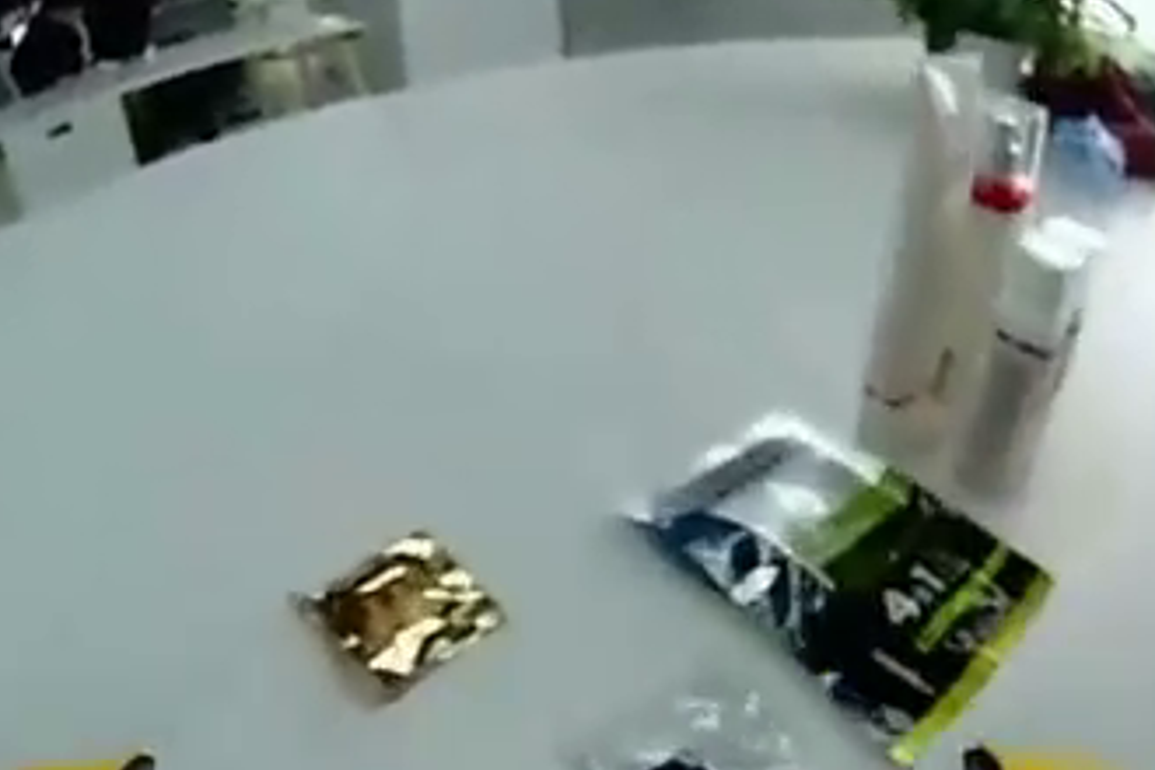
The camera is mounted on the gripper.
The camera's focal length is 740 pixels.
<question>As the image shows it, is the white tube at pixel 922,271 left or right of the gold foil sachet at pixel 407,610? Answer in JSON.</question>
<answer>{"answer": "right"}</answer>
<question>To end up at the gold foil sachet at pixel 407,610, should the pump bottle at pixel 1016,344 be nudged left or right? Answer in JSON.</question>
<answer>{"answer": "left"}</answer>
<question>Is a finger opening of 100 millimeters too small for the gold foil sachet at pixel 407,610? Answer in JSON.</question>
<answer>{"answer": false}</answer>
